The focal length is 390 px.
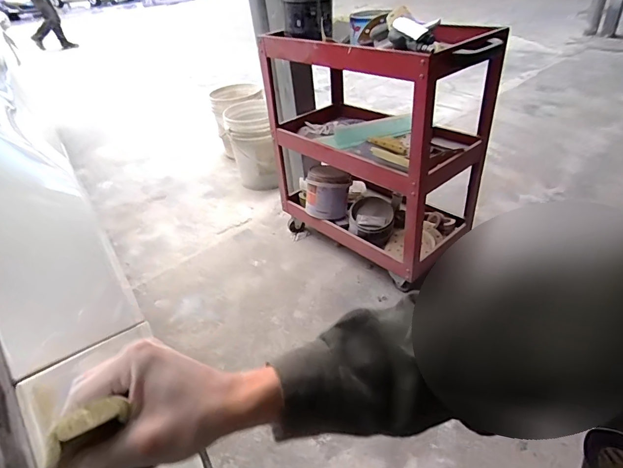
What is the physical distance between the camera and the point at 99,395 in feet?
0.829

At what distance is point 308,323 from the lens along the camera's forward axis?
48.69 inches

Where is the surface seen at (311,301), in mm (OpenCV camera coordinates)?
(1, 228, 1334)

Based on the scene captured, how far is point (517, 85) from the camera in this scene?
2.504m

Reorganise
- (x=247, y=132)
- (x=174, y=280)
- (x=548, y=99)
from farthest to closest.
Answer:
(x=548, y=99) → (x=247, y=132) → (x=174, y=280)

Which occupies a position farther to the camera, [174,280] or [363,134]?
[174,280]

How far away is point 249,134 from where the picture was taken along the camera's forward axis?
1.772m

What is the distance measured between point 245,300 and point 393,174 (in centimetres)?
65.9

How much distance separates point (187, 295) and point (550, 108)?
218.1cm

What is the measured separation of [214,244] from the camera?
63.35 inches

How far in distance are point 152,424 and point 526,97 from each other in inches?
106.72

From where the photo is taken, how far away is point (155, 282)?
1457 millimetres

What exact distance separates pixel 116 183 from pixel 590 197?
228.0 centimetres

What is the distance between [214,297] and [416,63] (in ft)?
3.167

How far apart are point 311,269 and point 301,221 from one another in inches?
8.26

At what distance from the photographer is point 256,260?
1.508 metres

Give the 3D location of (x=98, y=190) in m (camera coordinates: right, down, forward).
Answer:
(-1.158, -0.234, 2.134)

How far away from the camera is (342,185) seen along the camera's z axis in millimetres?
1365

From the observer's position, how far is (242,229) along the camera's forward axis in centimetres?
169.2

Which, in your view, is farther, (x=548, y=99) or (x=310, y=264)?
(x=548, y=99)

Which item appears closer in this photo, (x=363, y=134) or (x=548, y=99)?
(x=363, y=134)

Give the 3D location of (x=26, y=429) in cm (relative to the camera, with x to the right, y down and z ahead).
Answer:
(-18.5, 12.7, 25.5)

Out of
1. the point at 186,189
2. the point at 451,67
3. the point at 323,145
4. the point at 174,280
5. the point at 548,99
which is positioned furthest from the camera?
the point at 548,99
